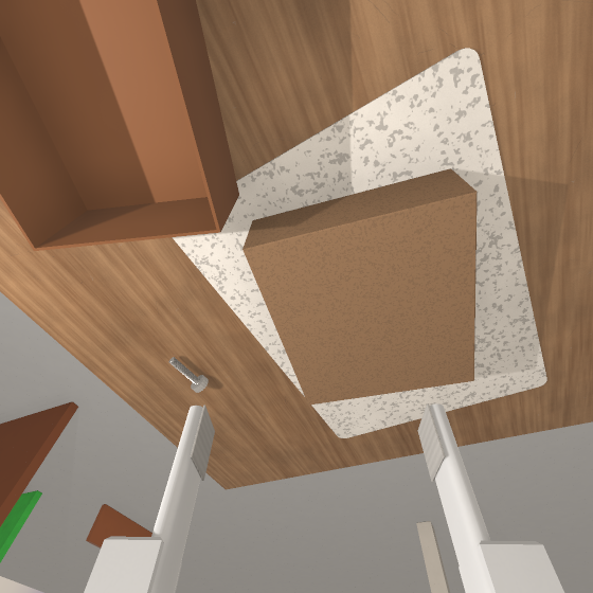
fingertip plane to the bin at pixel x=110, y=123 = 19 centimeters
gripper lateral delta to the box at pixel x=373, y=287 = 5 centimeters right
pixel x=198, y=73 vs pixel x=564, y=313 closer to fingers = pixel x=198, y=73
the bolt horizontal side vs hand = left
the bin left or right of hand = left
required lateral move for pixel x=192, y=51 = left
